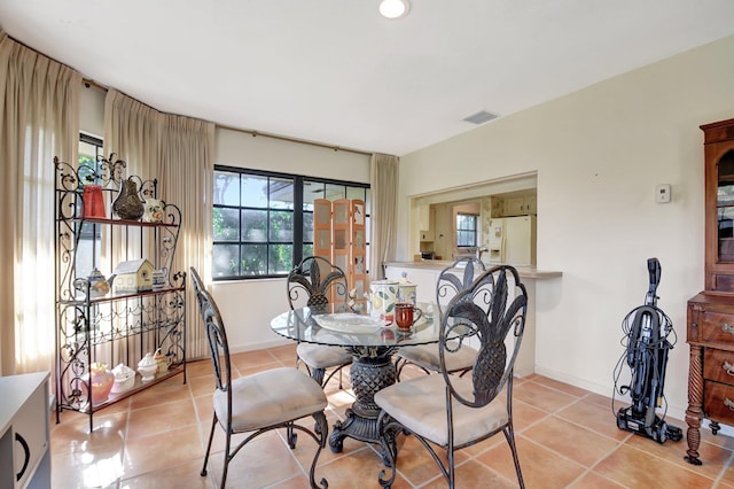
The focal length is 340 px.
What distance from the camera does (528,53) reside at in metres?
2.28

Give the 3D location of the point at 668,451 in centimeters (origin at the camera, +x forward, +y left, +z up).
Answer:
(195, -173, -119)

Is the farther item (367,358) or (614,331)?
(614,331)

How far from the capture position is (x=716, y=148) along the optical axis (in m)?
2.03

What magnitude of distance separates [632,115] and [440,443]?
8.92ft

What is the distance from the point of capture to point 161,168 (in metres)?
3.29

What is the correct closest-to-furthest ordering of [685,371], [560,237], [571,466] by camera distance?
1. [571,466]
2. [685,371]
3. [560,237]

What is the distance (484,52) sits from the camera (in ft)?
7.43

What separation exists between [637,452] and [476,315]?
1.58m

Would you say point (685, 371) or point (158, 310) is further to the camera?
point (158, 310)

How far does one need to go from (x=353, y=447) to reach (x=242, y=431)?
2.66ft

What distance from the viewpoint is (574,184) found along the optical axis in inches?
115

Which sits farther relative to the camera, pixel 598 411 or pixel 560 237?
pixel 560 237

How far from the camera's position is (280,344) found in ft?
13.5

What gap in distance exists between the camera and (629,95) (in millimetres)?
2559

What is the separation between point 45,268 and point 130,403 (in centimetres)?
113

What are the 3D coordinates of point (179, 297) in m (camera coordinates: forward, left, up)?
(3.38, 1.86, -0.53)

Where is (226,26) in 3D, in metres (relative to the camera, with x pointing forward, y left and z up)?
(2.01, 0.83, 1.29)

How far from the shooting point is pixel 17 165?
213 centimetres

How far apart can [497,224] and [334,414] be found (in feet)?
11.2

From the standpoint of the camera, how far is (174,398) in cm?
262

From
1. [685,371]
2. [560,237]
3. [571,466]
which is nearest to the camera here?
[571,466]

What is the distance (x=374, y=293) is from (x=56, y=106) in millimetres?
2594
